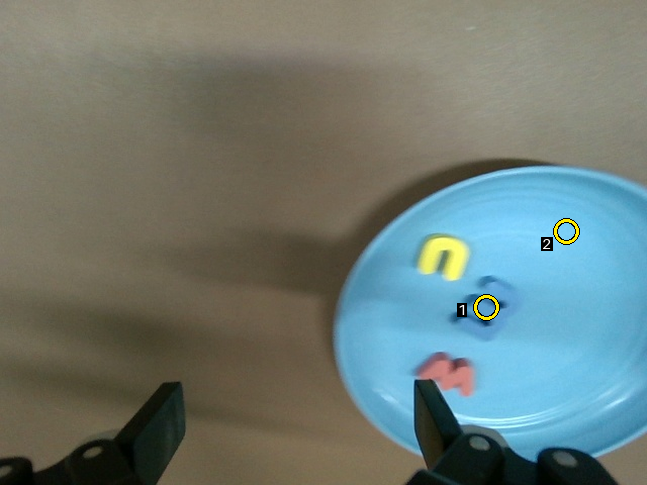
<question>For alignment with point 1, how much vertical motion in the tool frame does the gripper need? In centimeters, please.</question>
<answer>Up 1.6 cm</answer>
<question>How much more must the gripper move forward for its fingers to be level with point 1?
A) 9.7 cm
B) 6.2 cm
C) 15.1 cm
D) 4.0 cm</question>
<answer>B</answer>
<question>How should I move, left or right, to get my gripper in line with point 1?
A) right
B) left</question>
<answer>A</answer>
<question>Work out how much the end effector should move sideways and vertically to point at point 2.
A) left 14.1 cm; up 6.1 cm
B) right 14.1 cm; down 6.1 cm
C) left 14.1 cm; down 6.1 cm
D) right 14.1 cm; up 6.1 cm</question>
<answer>D</answer>
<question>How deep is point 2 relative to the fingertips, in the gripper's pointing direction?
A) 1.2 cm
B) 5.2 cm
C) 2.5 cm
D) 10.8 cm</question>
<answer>B</answer>
